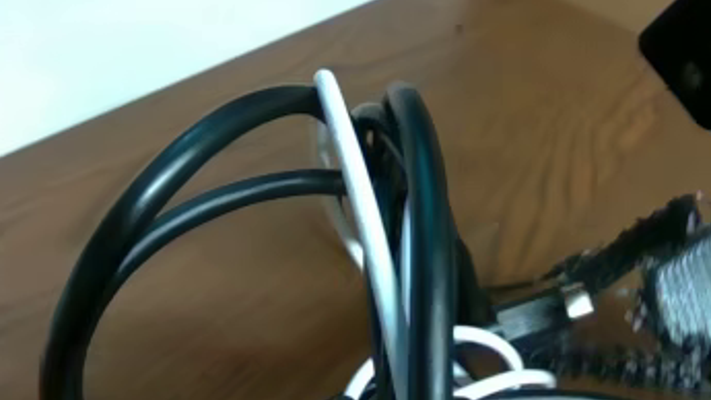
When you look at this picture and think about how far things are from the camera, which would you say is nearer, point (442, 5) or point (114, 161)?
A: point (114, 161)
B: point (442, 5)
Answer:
A
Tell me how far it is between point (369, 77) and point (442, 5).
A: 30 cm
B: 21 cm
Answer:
B
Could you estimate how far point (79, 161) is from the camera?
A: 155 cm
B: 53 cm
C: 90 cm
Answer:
B
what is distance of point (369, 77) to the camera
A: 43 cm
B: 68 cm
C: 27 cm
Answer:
B
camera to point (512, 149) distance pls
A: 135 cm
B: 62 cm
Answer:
B
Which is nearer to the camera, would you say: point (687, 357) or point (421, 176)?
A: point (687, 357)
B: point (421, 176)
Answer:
B
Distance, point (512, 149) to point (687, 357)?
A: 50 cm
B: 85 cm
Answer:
A
